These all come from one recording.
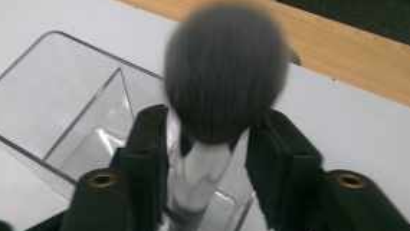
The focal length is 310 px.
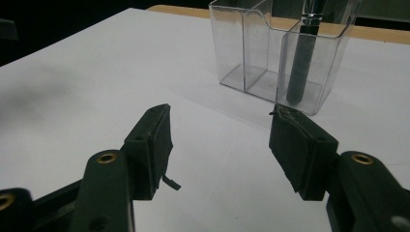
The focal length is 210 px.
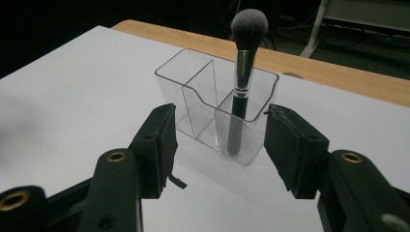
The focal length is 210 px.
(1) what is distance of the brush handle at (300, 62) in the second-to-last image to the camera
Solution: 7.3 inches
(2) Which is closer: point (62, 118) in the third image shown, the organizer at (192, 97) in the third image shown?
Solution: the organizer at (192, 97) in the third image shown
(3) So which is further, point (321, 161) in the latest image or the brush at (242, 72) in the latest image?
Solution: the brush at (242, 72) in the latest image
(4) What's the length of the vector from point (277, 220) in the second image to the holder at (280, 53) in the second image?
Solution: 5.6 inches
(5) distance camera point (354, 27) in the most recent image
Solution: 67.1 inches
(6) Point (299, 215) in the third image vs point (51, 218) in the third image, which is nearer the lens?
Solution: point (51, 218) in the third image
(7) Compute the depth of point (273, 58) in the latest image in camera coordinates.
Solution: 17.4 inches
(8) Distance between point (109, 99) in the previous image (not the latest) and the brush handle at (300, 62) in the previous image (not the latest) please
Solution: 9.8 inches
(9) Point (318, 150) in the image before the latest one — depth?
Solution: 2.8 inches
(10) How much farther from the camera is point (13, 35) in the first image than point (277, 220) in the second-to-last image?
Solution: 5.2 inches
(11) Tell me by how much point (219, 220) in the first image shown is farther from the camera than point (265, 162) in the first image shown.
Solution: 4.8 inches
